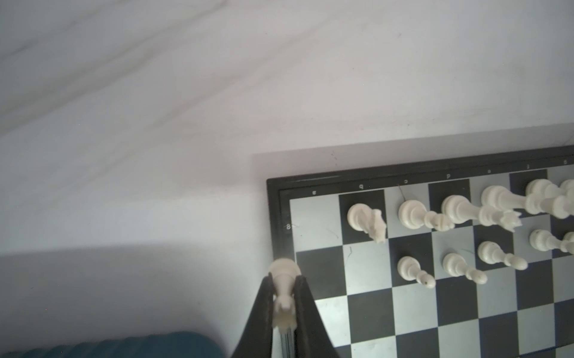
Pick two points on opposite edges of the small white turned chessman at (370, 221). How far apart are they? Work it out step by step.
Actual span: about 2.8 cm
Endpoints: (349, 209), (385, 230)
Apparent span = sqrt((385 - 349)^2 + (230 - 209)^2) = 42 px
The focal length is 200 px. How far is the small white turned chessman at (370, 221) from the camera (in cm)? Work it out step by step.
Distance = focal length * actual span / apparent span = 200 * 2.8 / 42 = 13.3 cm
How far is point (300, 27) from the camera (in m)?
0.162
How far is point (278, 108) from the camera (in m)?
0.162
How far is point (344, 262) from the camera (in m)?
0.149
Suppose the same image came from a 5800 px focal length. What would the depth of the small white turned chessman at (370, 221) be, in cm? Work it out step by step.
Distance = focal length * actual span / apparent span = 5800 * 2.8 / 42 = 386.7 cm
